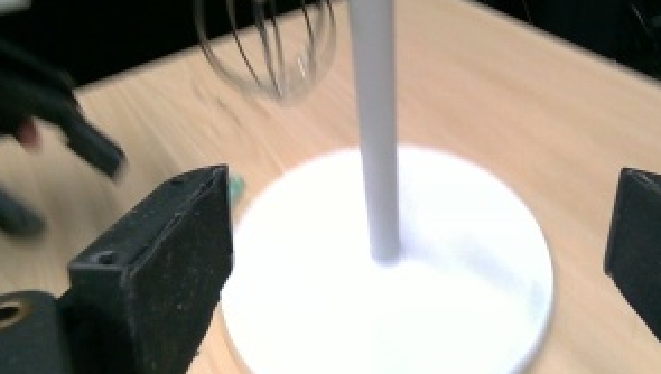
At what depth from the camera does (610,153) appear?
374mm

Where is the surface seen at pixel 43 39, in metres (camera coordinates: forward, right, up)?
(0.980, -0.559, 0.291)

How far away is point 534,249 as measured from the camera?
30.5 centimetres

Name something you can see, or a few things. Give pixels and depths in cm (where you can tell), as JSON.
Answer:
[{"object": "whisk wires", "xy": [270, 32]}, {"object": "pole", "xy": [375, 54], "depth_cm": 20.2}]

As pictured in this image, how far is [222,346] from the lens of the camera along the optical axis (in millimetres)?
297

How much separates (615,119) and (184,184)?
0.420m

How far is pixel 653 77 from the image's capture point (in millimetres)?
1550

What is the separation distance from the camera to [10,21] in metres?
0.935

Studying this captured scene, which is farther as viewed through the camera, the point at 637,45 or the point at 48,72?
the point at 637,45

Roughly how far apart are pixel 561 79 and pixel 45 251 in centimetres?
45.9

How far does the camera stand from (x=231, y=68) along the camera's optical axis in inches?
20.40

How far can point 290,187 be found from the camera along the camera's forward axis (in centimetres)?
36.8

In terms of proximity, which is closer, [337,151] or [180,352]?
[180,352]

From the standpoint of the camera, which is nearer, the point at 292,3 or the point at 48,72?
the point at 48,72

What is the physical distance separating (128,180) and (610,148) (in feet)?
1.287

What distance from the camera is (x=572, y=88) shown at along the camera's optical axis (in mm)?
438

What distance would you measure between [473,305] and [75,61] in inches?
40.27

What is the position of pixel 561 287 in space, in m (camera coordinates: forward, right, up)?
(0.297, 0.144, -0.063)
